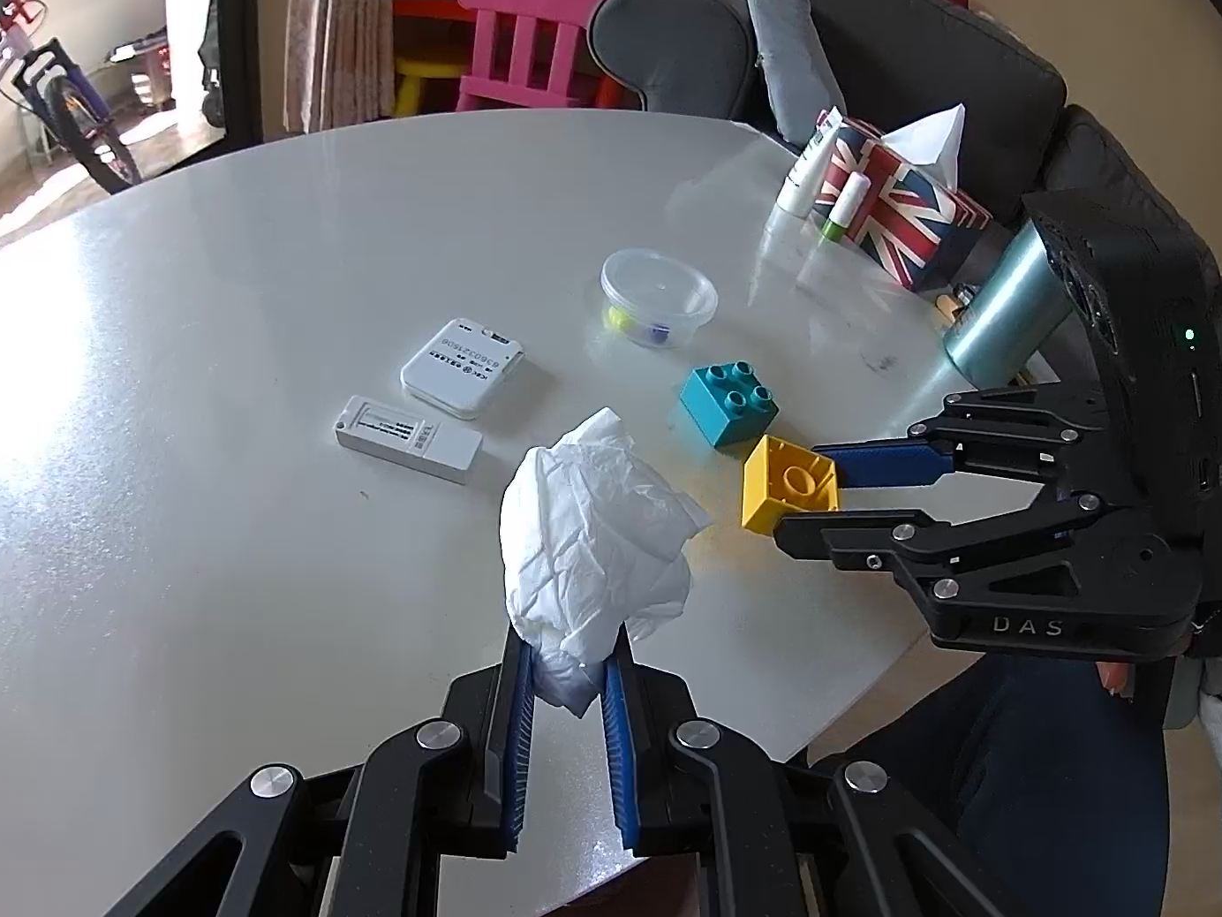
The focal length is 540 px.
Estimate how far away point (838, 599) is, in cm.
20.6
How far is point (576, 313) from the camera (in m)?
0.267
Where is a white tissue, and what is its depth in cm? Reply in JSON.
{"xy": [596, 531], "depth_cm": 10.7}
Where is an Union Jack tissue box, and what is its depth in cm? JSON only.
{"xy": [915, 228], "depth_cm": 34.7}
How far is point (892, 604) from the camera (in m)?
0.210
